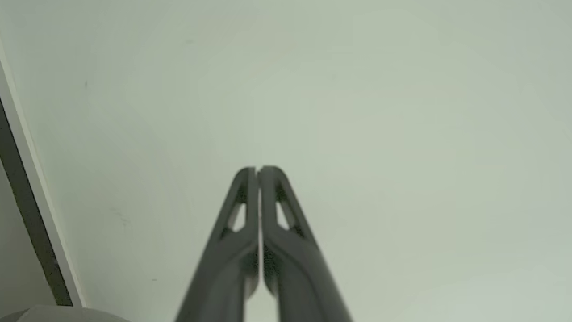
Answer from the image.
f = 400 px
Prompt: ok so the spot at pixel (x=208, y=2) and the spot at pixel (x=64, y=243), which one is further away from the camera in this shot
A. the spot at pixel (x=208, y=2)
B. the spot at pixel (x=64, y=243)
Response: B

Prompt: Is it the case that the spot at pixel (x=70, y=75) is closer to the camera than the spot at pixel (x=22, y=236)?
A. No
B. Yes
Response: B

Prompt: Has the spot at pixel (x=72, y=21) got more than 1000 mm of space between it and the camera?
A. Yes
B. No
Response: B

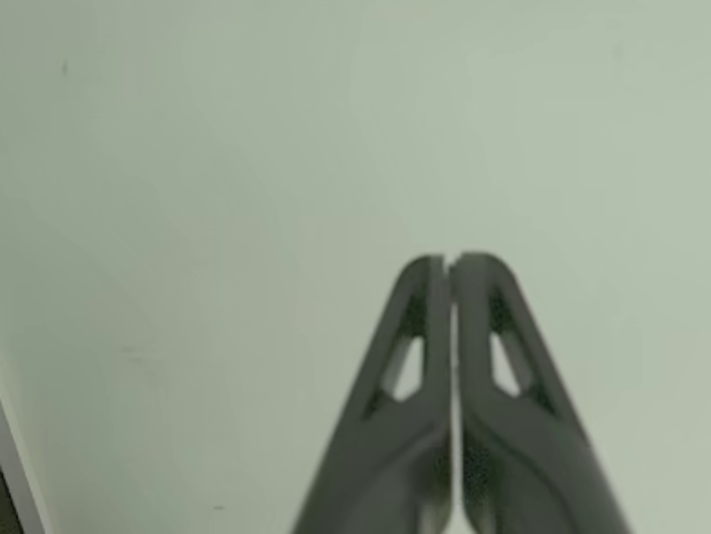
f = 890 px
Prompt: Is it the case that the spot at pixel (x=485, y=91) is closer to the camera than the spot at pixel (x=623, y=319)?
A. No
B. Yes
Response: B

Prompt: Has the spot at pixel (x=388, y=58) got more than 1100 mm of space between it and the camera?
A. No
B. Yes
Response: A

